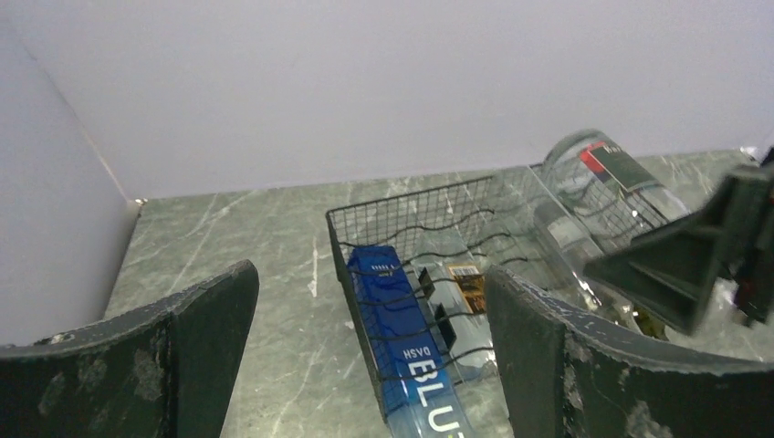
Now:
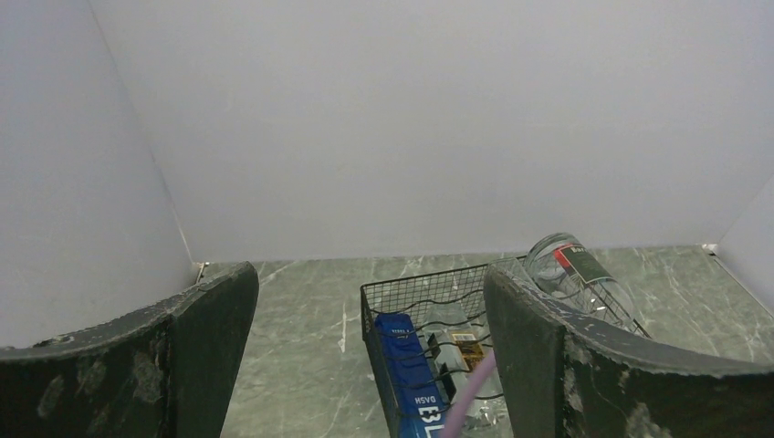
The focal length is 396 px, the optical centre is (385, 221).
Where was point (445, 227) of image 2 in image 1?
[436, 139]
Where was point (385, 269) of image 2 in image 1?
[364, 194]
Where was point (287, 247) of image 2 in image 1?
[241, 175]
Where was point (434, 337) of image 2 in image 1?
[426, 272]
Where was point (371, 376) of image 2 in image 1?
[350, 324]
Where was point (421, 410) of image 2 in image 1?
[411, 366]
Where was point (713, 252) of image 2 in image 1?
[752, 156]
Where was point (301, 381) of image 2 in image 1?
[263, 335]
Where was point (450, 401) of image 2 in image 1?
[448, 349]
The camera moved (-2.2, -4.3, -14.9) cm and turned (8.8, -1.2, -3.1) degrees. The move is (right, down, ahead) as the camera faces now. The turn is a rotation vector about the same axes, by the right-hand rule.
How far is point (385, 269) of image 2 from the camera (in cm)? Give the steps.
Same point in image 1: (364, 194)
Lens distortion: small
Without the rotation = (364, 194) rotated by (-8.8, 1.2, 3.1) degrees = (372, 254)
Parallax in y = 254 − 269 = -15 px
Pixels from centre = 254 − 221 = 33 px
Depth = (focal length × move down − pixels from centre × move ahead) / parallax = (396 × (-4.3) − 33 × (-14.9)) / (-15) = (-1702.8 − (-491.7)) / (-15) = -1211.1 / (-15) = 80.7 cm
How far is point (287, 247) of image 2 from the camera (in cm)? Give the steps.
Same point in image 1: (241, 175)
Lens distortion: small
Without the rotation = (241, 175) rotated by (-8.8, 1.2, 3.1) degrees = (252, 229)
Parallax in x = 252 − 287 = -35 px
Pixels from centre = 252 − 385 = -133 px
Depth = (focal length × move right − pixels from centre × move ahead) / parallax = (396 × (-2.2) − (-133) × (-14.9)) / (-35) = (-871.2 − 1981.7) / (-35) = -2852.9 / (-35) = 81.5 cm
